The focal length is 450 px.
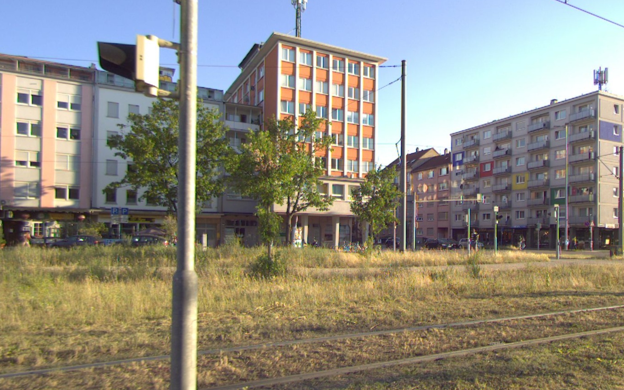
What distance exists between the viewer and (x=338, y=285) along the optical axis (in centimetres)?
1269

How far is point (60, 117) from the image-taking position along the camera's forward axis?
1914 inches

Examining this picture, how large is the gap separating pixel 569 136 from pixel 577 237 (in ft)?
47.5

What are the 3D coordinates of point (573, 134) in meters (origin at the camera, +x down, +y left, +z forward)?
(-8.19, -36.88, 60.77)

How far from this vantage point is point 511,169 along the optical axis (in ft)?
236

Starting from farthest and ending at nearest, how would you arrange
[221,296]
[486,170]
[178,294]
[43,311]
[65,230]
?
1. [486,170]
2. [65,230]
3. [178,294]
4. [221,296]
5. [43,311]

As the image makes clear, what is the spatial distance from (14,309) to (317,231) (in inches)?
1975

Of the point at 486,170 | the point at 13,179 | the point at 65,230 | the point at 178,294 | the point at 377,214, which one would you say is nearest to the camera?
the point at 178,294

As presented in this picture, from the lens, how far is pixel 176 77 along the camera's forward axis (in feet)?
9.89

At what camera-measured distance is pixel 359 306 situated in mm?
8692

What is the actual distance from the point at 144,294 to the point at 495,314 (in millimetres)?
7739

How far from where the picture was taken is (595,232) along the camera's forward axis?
190 feet

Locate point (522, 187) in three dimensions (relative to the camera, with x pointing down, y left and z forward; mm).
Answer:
(-1245, -33854, 69342)

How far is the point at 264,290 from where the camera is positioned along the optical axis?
1144 centimetres

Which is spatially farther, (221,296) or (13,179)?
(13,179)

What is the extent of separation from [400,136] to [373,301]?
1841 centimetres

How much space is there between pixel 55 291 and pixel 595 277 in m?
15.2

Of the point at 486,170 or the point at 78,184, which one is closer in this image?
the point at 78,184

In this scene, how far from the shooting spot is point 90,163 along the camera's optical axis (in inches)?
1934

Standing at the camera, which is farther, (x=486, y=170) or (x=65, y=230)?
(x=486, y=170)

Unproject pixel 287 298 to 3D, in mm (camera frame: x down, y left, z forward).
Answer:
(2080, 500, 9395)

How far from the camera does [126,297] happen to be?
10112mm

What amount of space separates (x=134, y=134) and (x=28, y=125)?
35.7 ft
